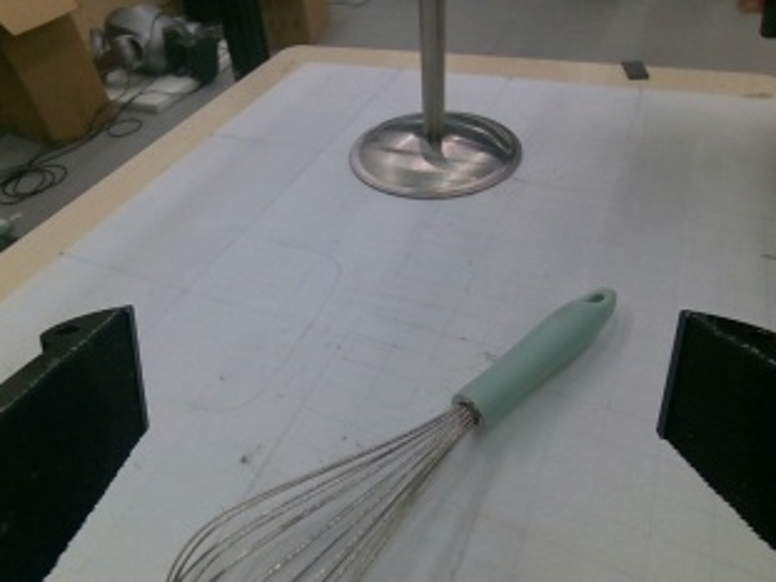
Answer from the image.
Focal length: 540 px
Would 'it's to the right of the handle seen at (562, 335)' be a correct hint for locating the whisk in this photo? no
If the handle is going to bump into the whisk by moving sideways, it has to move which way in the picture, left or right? left
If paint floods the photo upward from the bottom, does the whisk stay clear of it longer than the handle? no
